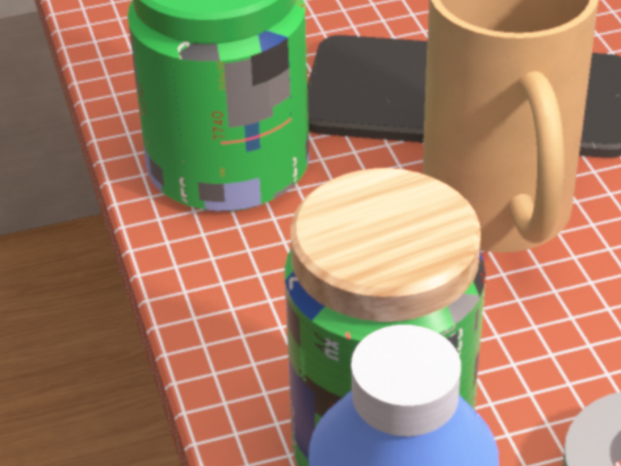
the jar near (221, 67) camera range (inches):
23.5
the surface at (385, 347) distance from viewpoint (inches):
16.4
the mug near (508, 88) observed depth (inches):
22.6
front-most of the surface at (176, 276), the surface at (322, 431):
surface at (322, 431)
depth to the surface at (236, 403) (inches):
22.5
the surface at (344, 361) or the surface at (170, 66) farther away:
surface at (170, 66)
